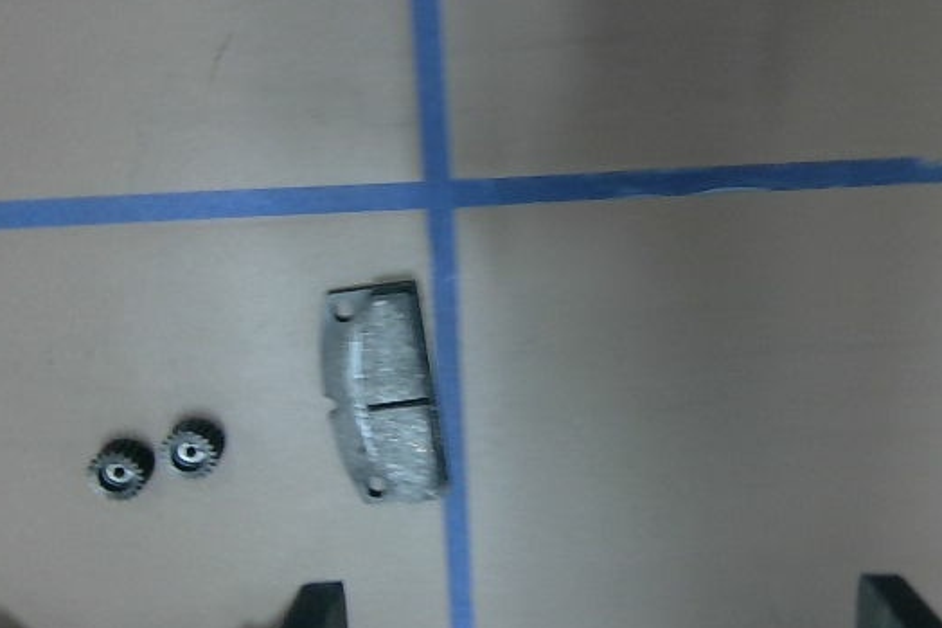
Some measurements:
(1) How far ahead, along the approach direction, is the small black bearing gear @ <121, 468> from the gripper fingers? Reply in plain English.
Solution: It's 15.6 cm.
(2) For alignment with the small black bearing gear @ <121, 468>, would you move the gripper left or right? Reply in plain English.
Solution: Confirmed: left.
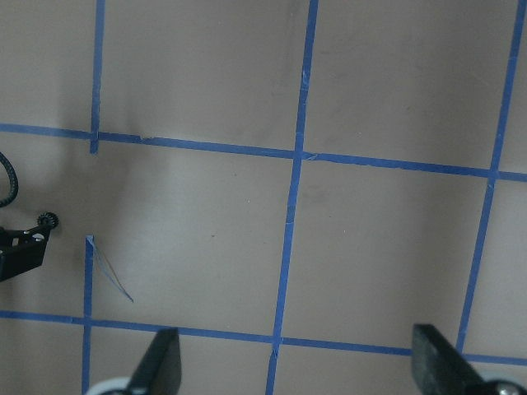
(3) How far ahead, along the approach direction, is the small black bearing gear from the gripper fingers? Reply in plain English.
Solution: It's 30.8 cm.
(4) For alignment with the small black bearing gear, would you move the gripper left or right? Reply in plain English.
Solution: Confirmed: left.
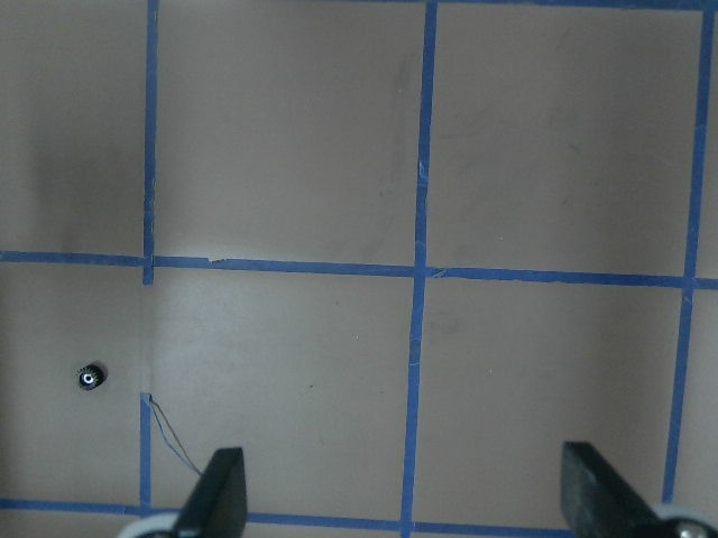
(5) How far ahead, along the approach direction, is the small black bearing gear from the gripper fingers? Reply in plain English.
Solution: It's 30.7 cm.
(6) For alignment with the small black bearing gear, would you move the gripper left or right? Reply in plain English.
Solution: Confirmed: left.
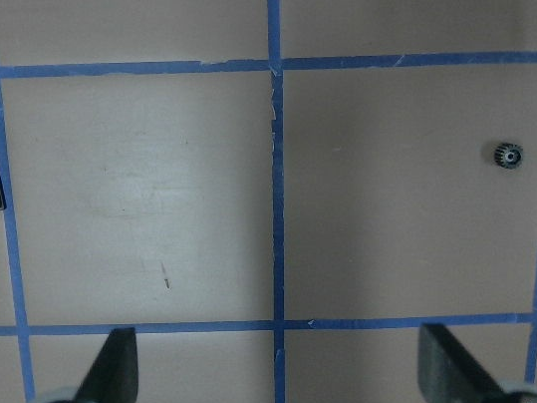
(7) How far ahead, along the approach direction, is the small black bearing gear from the gripper fingers? Reply in plain English.
Solution: It's 24.9 cm.
(8) For alignment with the small black bearing gear, would you move the gripper left or right? Reply in plain English.
Solution: Confirmed: right.
